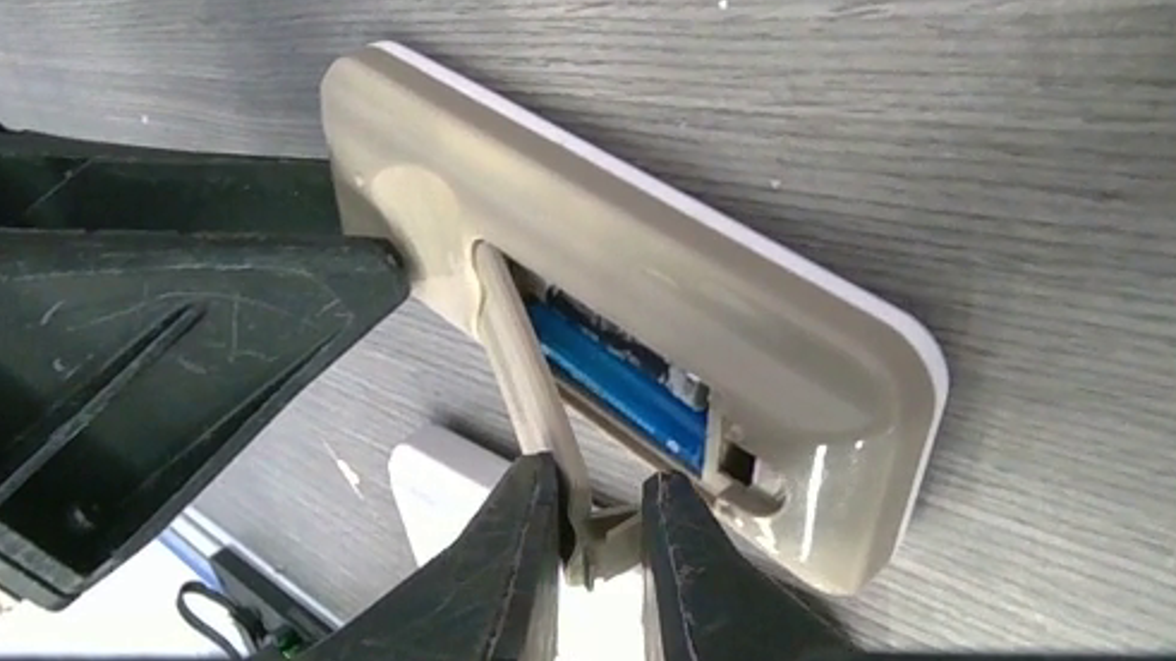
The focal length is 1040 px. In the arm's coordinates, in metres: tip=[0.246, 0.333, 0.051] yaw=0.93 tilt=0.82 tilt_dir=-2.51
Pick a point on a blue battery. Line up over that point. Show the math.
Blue battery: at (585, 362)
Spot straight below the gripper: (678, 433)
Error right in the picture ≈ -0.021 m
Error up in the picture ≈ 0.003 m
Picture right, in the arm's axes = (cos(yaw), sin(yaw)) = (cos(0.93), sin(0.93)) = (0.598, 0.802)
Picture up, in the arm's axes = (-sin(yaw), cos(yaw)) = (-0.802, 0.598)
Move = error right * picture right + error up * picture up = -0.021 * (0.598, 0.802) + 0.003 * (-0.802, 0.598) = (-0.015, -0.015) m
Target = tip + move = (0.246, 0.333) + (-0.015, -0.015) = (0.231, 0.318) m
Length of the move = sqrt((-0.015)^2 + (-0.015)^2) = 0.021 m
Already lined up (within 0.02 m)? 0.021 >= 0.02, so no
